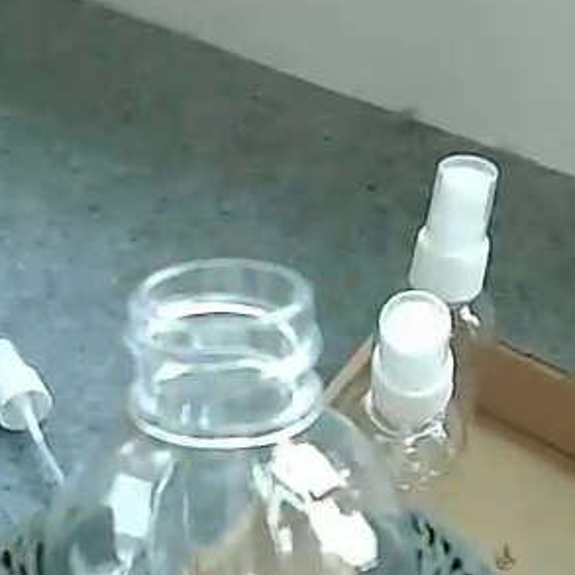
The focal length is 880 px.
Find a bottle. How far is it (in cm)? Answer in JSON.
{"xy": [230, 558], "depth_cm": 9.8}
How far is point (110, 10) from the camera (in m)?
0.577
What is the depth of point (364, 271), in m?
0.427
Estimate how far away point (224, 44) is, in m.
0.547
